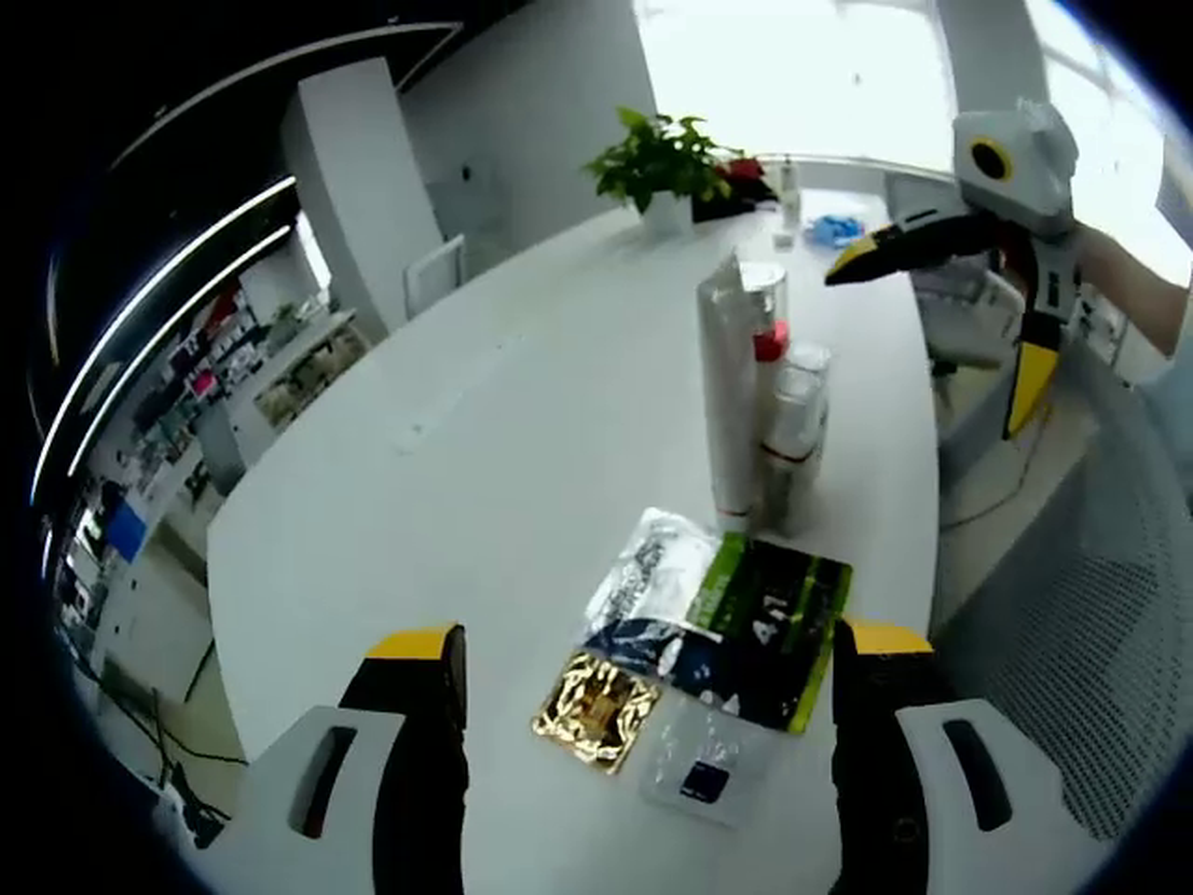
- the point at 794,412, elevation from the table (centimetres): 11.0
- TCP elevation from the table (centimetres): 12.0
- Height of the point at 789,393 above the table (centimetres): 11.7
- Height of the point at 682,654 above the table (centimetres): 0.0
